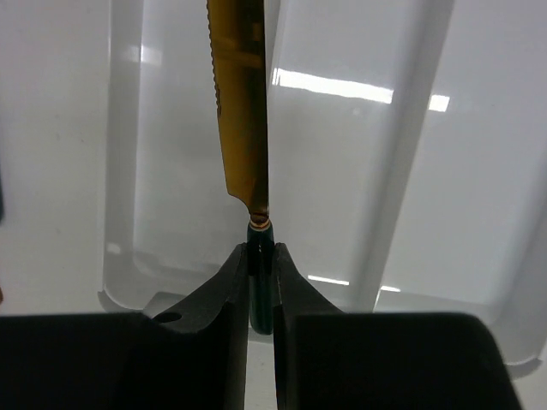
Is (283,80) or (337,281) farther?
(337,281)

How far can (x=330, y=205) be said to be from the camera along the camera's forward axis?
217mm

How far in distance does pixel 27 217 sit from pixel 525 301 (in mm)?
337

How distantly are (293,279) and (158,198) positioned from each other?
14.6 centimetres

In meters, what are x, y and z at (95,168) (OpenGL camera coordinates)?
(-0.116, 0.024, -0.220)

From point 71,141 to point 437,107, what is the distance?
0.228m

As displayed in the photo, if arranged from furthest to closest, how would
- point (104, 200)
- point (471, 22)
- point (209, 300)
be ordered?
point (104, 200)
point (471, 22)
point (209, 300)

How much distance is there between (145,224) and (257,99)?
0.148m

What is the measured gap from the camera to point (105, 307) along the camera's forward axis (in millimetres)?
202

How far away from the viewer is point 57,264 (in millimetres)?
240

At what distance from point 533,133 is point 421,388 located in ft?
0.768

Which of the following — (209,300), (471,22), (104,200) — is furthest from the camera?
(104,200)

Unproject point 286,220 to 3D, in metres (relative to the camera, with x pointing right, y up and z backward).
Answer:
(0.009, -0.010, -0.221)

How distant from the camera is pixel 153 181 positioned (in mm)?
216

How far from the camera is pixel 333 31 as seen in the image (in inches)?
7.52

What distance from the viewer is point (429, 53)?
7.55 inches

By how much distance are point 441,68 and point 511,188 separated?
8.9 cm

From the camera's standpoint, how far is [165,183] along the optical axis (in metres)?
0.217

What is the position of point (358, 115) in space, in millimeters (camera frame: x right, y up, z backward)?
(51, 54, -203)

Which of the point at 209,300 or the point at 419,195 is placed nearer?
the point at 209,300

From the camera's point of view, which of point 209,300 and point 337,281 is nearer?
point 209,300

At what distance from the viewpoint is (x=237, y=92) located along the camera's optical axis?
4.19 inches

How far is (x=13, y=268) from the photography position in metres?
0.242
